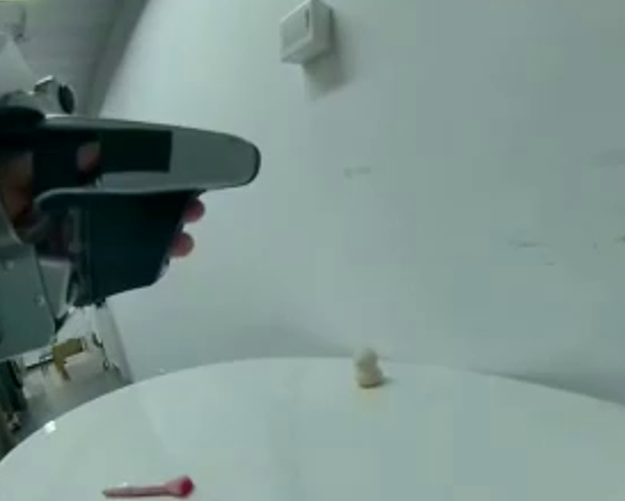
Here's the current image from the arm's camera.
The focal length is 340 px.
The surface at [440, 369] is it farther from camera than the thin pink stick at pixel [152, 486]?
yes
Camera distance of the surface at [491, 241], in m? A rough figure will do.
0.39
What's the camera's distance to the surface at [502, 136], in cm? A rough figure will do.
37
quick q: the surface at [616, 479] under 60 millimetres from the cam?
no
